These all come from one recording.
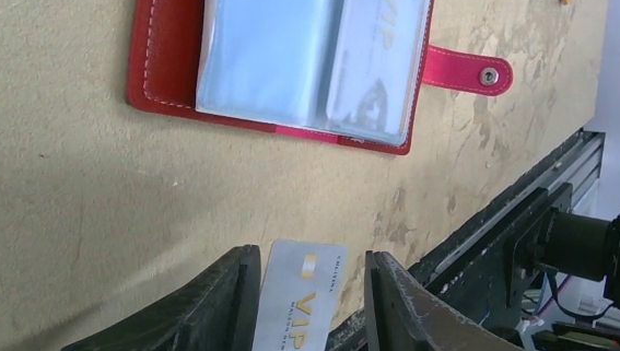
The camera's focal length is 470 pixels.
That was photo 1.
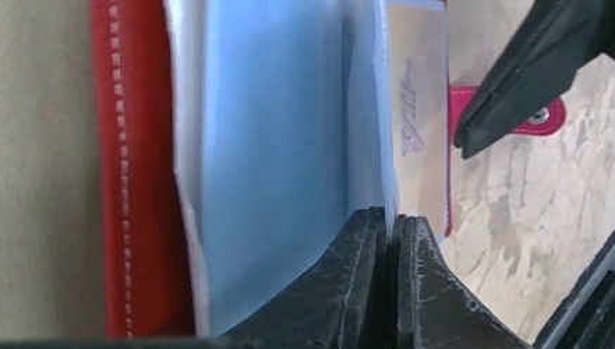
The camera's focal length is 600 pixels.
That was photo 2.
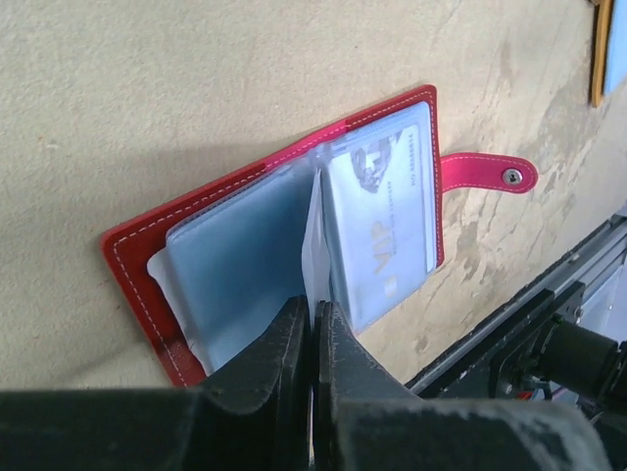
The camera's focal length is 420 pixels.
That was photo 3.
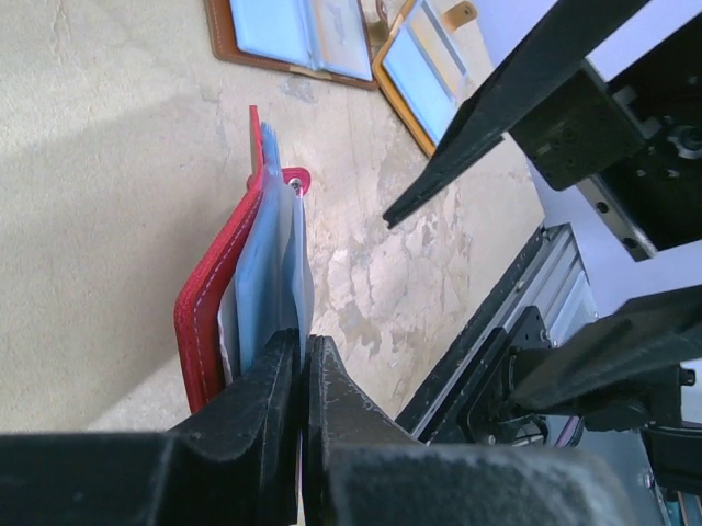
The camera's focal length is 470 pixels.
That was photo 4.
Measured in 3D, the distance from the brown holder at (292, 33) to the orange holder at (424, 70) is 165 mm.
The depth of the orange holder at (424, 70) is 445 mm.
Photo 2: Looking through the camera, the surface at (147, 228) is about 130 mm away.
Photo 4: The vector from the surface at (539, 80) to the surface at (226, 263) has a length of 125 mm.
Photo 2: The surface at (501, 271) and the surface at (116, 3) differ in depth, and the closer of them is the surface at (116, 3).
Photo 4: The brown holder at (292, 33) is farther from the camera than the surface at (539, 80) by 160 mm.
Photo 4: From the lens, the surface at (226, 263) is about 106 mm away.
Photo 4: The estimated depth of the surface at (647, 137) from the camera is 181 mm.
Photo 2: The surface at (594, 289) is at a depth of 425 mm.
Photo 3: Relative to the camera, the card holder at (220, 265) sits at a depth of 143 mm.
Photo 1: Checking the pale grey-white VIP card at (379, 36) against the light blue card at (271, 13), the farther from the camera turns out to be the pale grey-white VIP card.
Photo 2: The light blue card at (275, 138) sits 141 mm from the camera.
